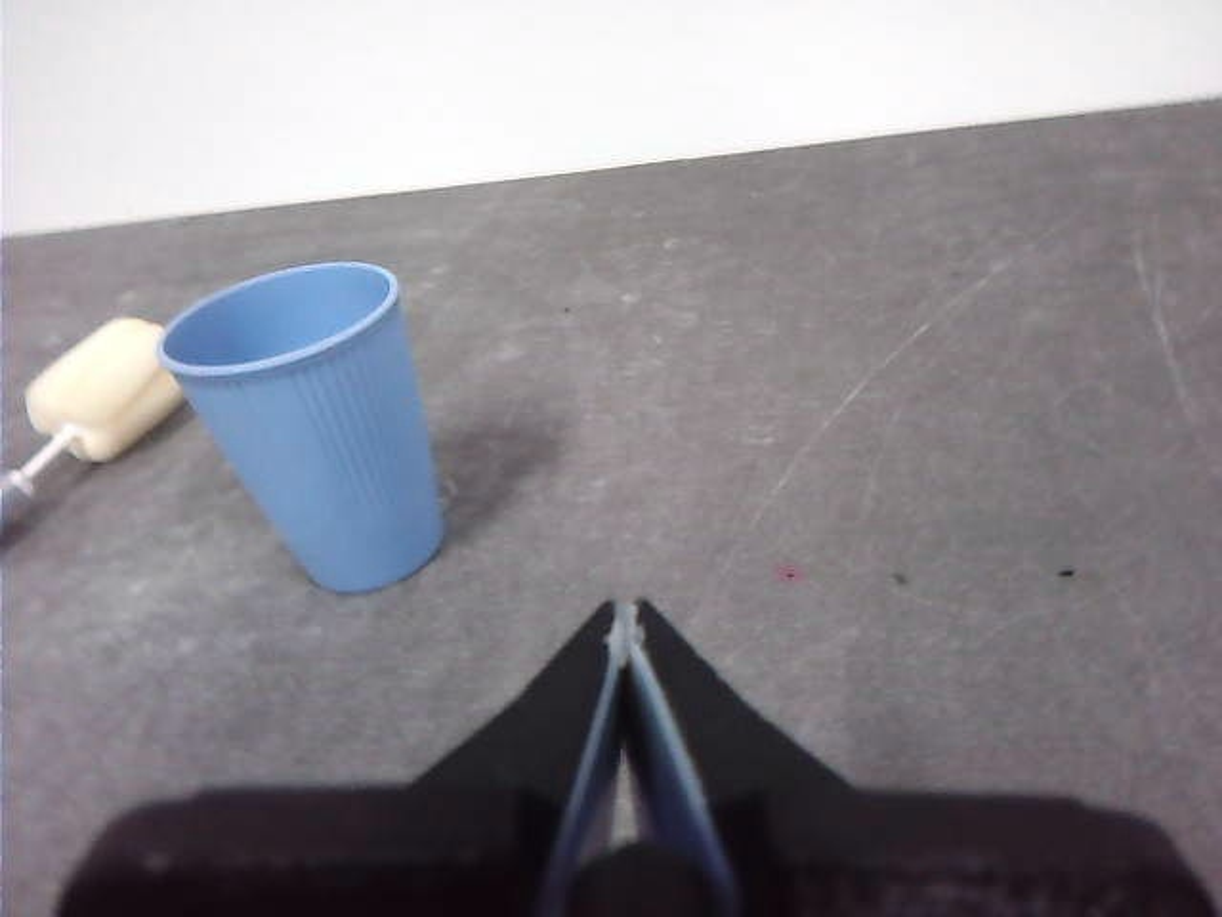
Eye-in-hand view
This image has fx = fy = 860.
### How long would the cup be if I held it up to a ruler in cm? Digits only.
12.2

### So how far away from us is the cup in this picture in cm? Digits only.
26.6

